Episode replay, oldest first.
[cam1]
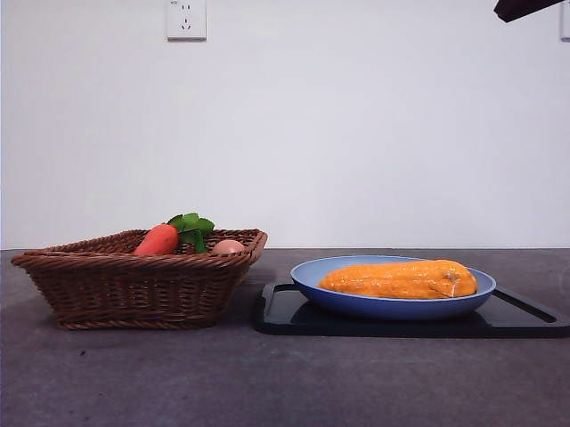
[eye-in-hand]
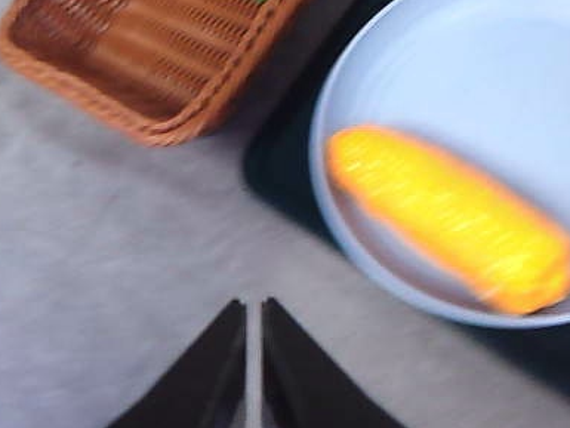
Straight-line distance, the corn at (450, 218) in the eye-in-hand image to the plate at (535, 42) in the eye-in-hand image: 0.127 metres.
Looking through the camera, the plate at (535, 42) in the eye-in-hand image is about 0.363 metres away.
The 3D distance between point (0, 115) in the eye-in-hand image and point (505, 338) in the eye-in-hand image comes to 0.378 metres.
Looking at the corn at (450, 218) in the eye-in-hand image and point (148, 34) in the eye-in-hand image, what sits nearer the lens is the corn at (450, 218) in the eye-in-hand image.
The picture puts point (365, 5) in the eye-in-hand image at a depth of 0.415 metres.
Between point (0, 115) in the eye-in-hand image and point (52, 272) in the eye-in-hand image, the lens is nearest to point (52, 272) in the eye-in-hand image.
